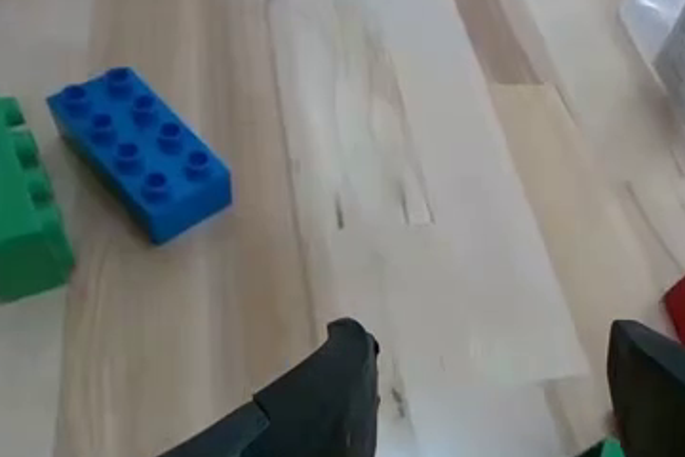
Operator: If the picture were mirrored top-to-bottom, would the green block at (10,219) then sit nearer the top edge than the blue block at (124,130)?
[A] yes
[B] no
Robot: A
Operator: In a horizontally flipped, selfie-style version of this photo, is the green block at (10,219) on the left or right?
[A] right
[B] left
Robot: A
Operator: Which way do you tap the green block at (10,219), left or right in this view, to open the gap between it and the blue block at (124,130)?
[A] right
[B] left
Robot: B
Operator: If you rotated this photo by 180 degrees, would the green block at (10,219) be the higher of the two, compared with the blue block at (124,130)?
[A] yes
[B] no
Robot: A
